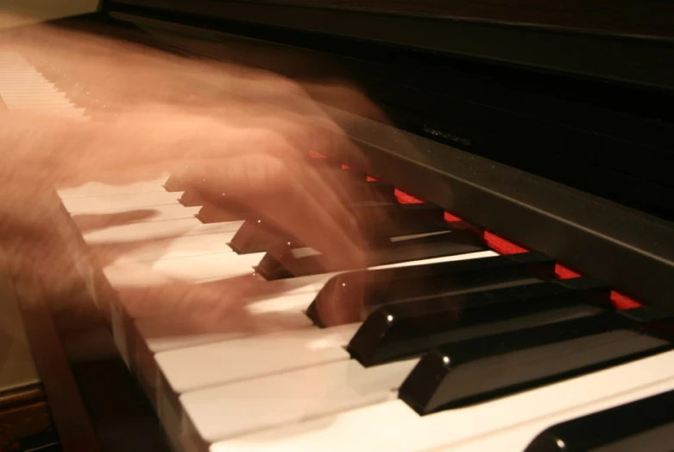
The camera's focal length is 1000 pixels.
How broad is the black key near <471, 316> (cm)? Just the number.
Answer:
1.3
